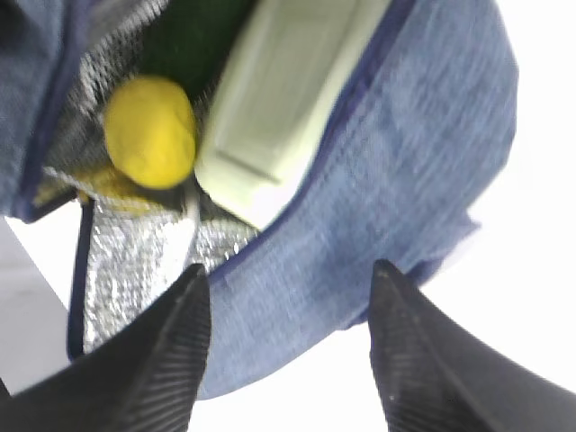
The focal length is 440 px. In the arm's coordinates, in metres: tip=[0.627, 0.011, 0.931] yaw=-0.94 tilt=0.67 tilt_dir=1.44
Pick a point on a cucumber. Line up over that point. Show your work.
Cucumber: pixel (193, 40)
Spot straight below the gripper: (414, 246)
Offset right in the image ≈ -0.101 m
Offset up in the image ≈ 0.115 m
Image right, in the arm's axes = (cos(yaw), sin(yaw)) = (cos(-0.94), sin(-0.94)) = (0.590, -0.808)
Image up, in the arm's axes = (-sin(yaw), cos(yaw)) = (0.808, 0.590)
Move = offset right × image right + offset up × image up = -0.101 × (0.590, -0.808) + 0.115 × (0.808, 0.590) = (0.033, 0.149) m
New position = tip + move = (0.627, 0.011) + (0.033, 0.149) = (0.660, 0.160) m
Length of the move = √(0.033² + 0.149²) = 0.153 m
Lined up before the move (within 0.02 m)? 0.153 ≥ 0.02, so no
